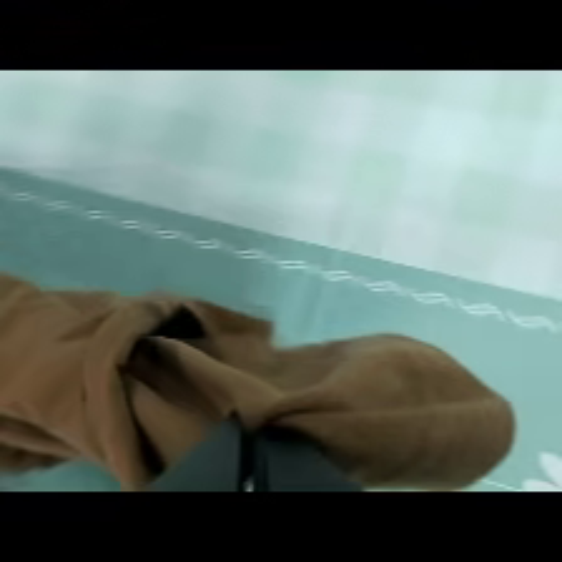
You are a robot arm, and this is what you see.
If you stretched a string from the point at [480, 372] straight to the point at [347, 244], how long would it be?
Approximately 13.5cm.
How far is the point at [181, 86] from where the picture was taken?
Estimated at 48.8cm.
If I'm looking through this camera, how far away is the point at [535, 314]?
The depth is 40.9cm.
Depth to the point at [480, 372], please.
Roughly 41.4cm.
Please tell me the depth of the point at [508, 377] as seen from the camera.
Roughly 40.9cm.
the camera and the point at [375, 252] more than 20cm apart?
Yes
